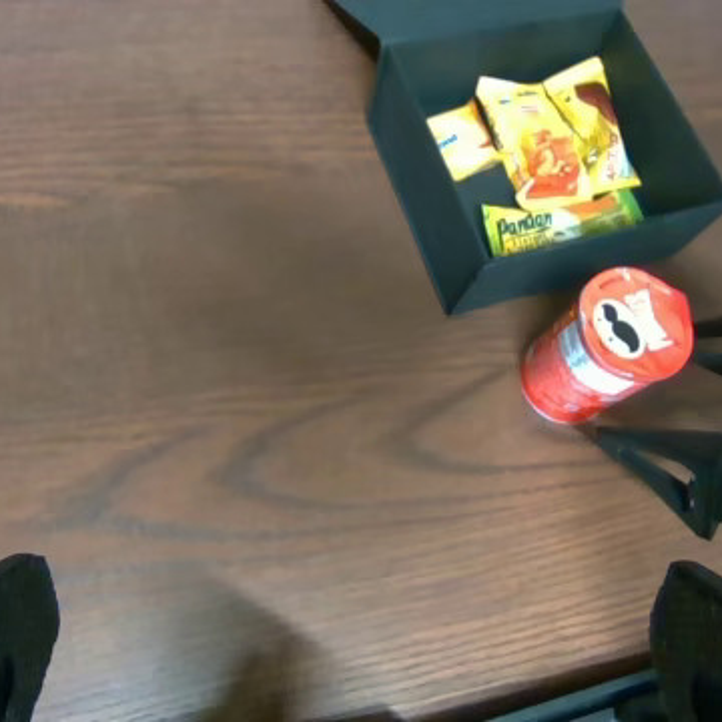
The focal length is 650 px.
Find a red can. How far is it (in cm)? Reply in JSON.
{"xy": [614, 347], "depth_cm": 36.9}
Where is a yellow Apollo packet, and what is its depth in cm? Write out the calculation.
Location: (578, 93)
Opposite edges: (571, 69), (611, 189)
Size in the image = sqrt((611 - 571)**2 + (189 - 69)**2) = 126 px
Actual size ~ 10.2 cm
Depth = focal length * actual size / size in the image = 650 * 10.2 / 126 = 52.6 cm
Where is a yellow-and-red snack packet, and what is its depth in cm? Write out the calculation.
Location: (538, 143)
Opposite edges: (502, 151), (567, 126)
Size in the image = sqrt((567 - 502)**2 + (151 - 126)**2) = 70 px
Actual size ~ 5.5 cm
Depth = focal length * actual size / size in the image = 650 * 5.5 / 70 = 51.1 cm
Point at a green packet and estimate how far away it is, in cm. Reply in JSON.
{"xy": [508, 229], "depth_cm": 47.6}
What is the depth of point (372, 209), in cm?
49.4
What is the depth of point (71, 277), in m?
0.444
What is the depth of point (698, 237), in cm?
52.6
